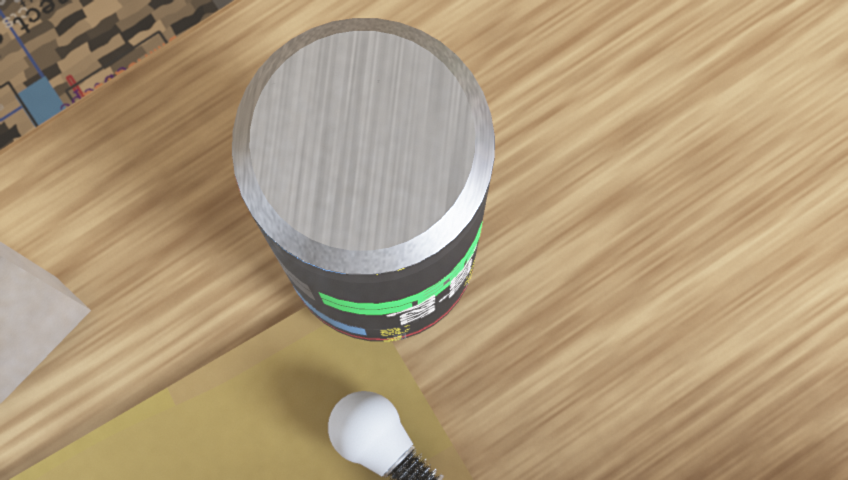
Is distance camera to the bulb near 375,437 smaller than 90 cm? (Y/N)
Y
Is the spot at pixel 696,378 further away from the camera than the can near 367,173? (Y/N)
Y
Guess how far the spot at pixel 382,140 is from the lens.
about 31.3 cm
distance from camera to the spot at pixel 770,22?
about 45.9 cm
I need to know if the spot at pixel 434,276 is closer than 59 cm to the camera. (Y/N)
Y
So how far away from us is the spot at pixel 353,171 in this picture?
about 31.2 cm
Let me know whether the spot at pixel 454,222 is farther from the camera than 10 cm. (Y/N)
Y
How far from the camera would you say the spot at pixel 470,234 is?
about 33.6 cm
